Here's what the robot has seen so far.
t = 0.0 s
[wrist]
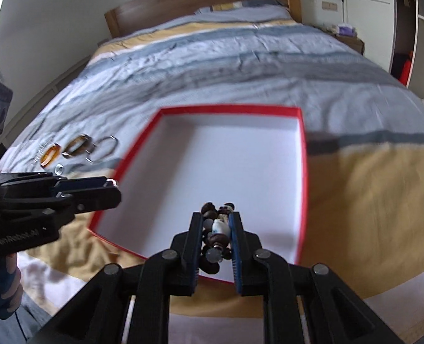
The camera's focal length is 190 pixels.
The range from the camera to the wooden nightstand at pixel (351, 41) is 973 millimeters.
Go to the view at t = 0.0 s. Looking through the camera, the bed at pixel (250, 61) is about 454 millimeters away.
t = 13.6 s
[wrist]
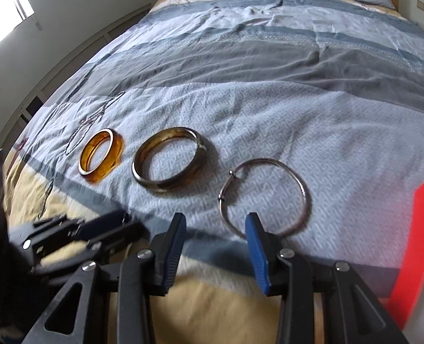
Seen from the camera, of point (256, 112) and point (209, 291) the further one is point (256, 112).
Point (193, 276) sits 120 millimeters from the camera.
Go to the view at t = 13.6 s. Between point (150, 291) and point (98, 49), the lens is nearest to point (150, 291).
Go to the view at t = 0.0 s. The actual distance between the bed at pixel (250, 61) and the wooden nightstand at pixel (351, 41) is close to 1399 millimeters.
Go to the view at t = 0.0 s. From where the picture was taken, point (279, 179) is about 201 millimeters away.
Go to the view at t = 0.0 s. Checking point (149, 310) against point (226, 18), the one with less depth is point (149, 310).
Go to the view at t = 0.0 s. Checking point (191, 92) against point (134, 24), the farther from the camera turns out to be point (134, 24).
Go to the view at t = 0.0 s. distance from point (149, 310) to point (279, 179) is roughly 184 millimeters
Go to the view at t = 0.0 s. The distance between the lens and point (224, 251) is 97 millimeters.
